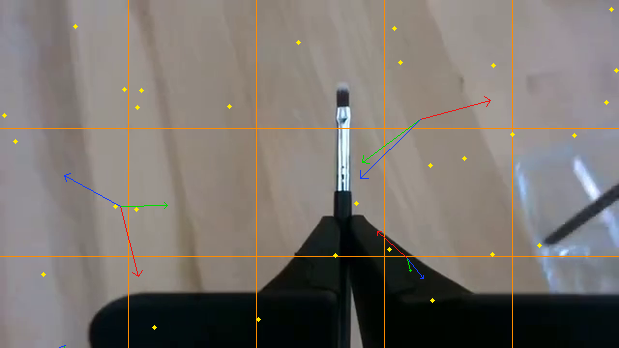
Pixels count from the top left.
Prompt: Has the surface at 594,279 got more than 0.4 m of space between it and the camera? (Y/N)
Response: N

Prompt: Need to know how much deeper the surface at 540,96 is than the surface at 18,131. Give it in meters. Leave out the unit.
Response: 0.035

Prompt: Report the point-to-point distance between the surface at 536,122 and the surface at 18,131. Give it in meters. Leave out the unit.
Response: 0.319

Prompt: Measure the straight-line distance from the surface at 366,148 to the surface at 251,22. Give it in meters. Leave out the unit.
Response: 0.114

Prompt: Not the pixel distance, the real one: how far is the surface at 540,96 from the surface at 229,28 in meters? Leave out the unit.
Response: 0.215

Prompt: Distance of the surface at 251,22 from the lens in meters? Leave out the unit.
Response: 0.210

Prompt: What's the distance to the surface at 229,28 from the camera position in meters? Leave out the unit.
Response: 0.207

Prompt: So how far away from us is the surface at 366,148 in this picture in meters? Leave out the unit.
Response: 0.193

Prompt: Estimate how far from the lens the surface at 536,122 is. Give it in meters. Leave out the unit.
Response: 0.208

